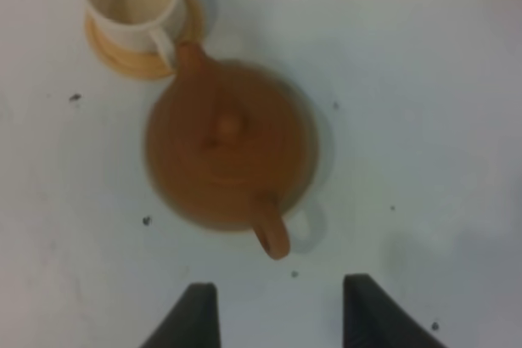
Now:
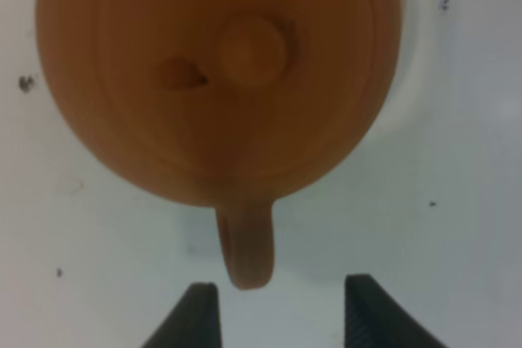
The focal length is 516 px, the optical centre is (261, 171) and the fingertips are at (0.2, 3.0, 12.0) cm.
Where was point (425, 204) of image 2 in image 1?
[389, 207]
